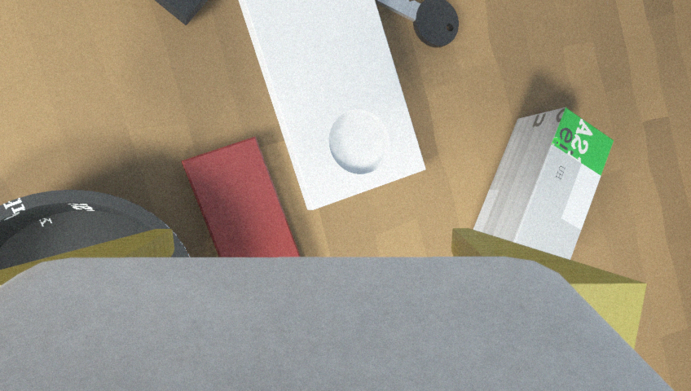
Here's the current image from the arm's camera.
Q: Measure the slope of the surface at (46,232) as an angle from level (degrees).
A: 0
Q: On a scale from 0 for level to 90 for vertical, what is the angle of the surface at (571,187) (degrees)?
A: 0
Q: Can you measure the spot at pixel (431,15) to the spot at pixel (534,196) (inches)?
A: 4
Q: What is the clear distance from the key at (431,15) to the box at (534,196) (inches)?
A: 2
